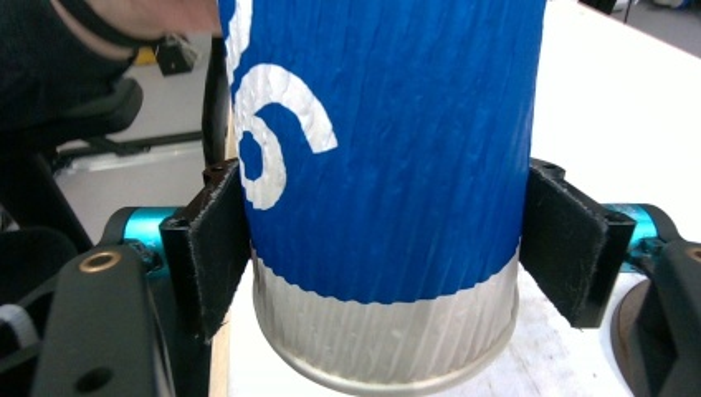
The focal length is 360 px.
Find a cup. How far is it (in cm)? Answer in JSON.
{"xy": [382, 86], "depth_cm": 6.2}
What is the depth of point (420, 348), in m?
0.08
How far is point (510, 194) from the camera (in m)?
0.08
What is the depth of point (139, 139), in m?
1.84
